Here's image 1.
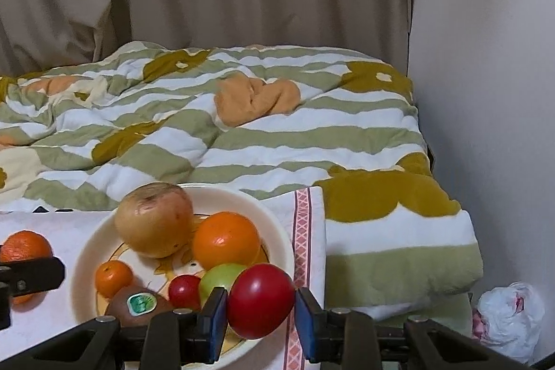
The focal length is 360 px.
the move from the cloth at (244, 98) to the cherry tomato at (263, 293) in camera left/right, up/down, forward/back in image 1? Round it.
0.04m right; 0.31m down; 0.72m back

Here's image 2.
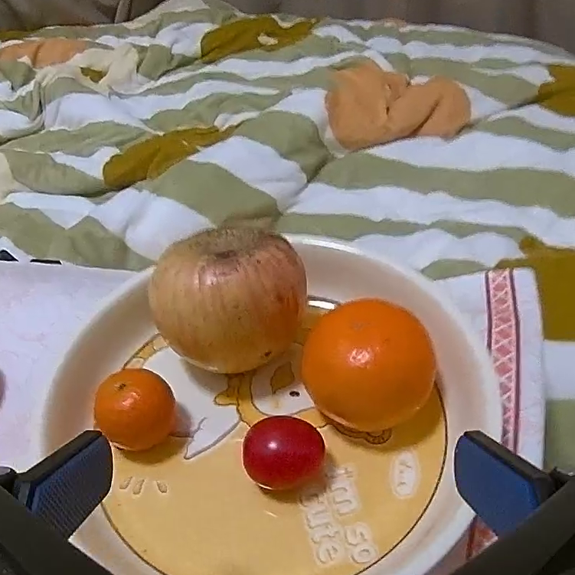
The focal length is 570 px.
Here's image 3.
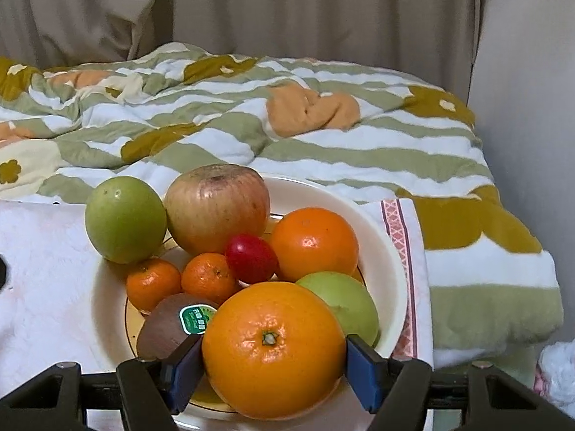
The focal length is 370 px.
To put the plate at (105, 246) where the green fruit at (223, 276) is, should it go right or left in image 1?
Right

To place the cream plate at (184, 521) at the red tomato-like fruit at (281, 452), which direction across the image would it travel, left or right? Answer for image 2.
Right

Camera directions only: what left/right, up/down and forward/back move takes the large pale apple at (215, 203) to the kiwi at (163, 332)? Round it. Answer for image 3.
0.02m left; 0.07m down; 0.04m back

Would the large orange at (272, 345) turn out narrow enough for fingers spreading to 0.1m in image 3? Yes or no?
Yes

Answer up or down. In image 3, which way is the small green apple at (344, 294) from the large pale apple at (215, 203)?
Down

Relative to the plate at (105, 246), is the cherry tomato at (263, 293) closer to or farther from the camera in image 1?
Closer

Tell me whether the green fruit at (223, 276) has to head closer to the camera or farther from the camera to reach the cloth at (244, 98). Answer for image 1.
Farther

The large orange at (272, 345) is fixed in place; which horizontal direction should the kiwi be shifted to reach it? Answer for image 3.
Right

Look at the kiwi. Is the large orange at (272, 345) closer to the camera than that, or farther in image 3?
Closer

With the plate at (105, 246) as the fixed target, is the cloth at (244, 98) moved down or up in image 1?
Down

